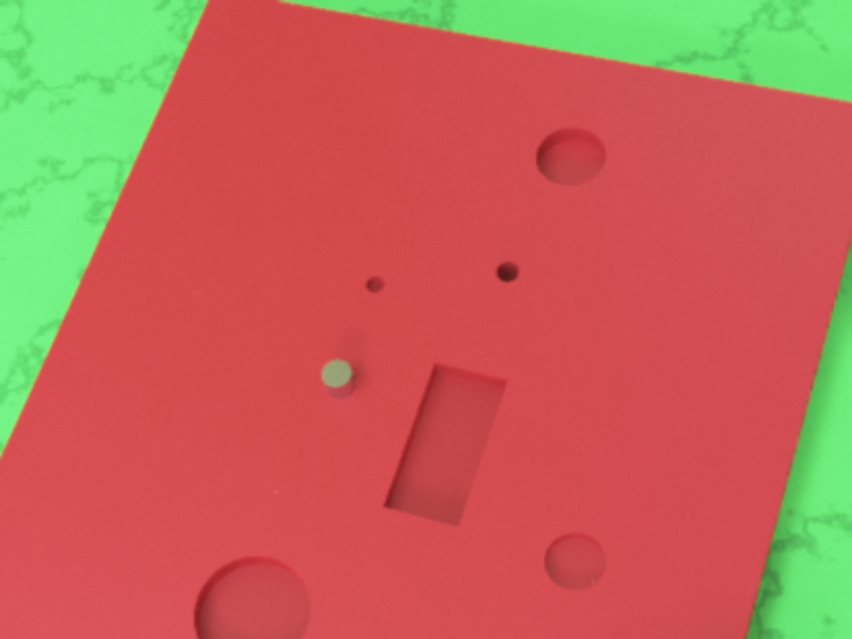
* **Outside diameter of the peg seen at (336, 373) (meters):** 0.008
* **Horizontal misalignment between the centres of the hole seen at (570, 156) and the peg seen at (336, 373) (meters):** 0.091
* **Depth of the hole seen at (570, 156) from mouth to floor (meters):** 0.007
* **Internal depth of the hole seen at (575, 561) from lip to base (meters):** 0.003
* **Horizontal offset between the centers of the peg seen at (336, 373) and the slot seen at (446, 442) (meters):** 0.033
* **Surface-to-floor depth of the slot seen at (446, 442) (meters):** 0.005
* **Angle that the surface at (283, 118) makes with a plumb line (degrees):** 90
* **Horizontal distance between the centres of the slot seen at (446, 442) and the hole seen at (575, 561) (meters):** 0.046
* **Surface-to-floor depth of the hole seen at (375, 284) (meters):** 0.003
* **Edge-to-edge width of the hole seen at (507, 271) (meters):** 0.006
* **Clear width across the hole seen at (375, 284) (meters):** 0.005
